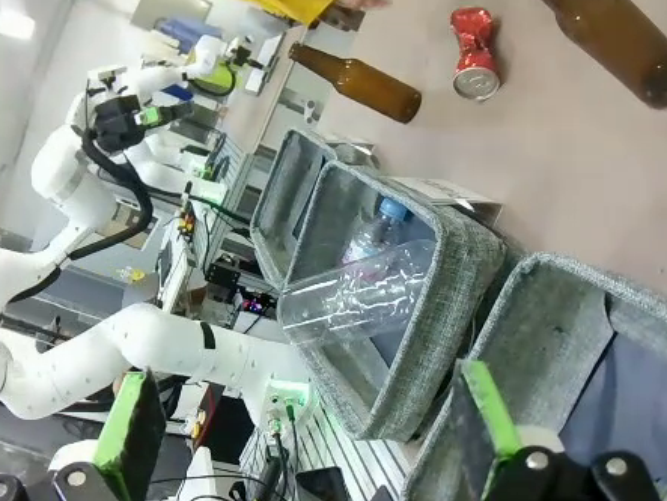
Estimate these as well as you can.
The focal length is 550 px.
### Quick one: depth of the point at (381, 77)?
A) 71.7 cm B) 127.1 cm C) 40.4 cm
A

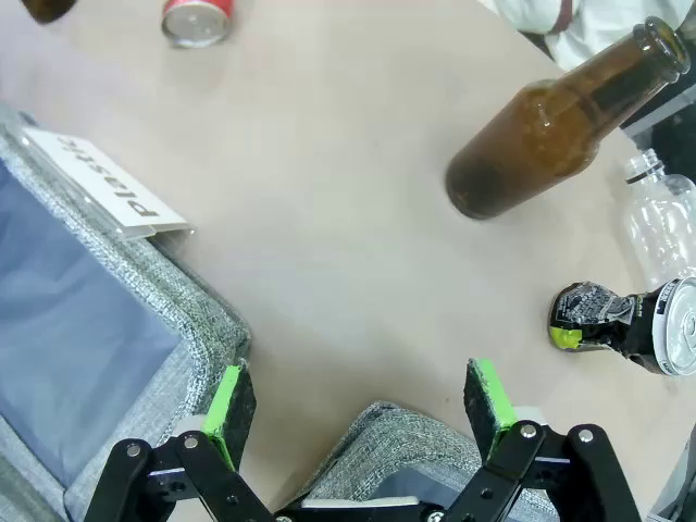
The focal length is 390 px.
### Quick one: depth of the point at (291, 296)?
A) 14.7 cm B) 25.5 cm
B

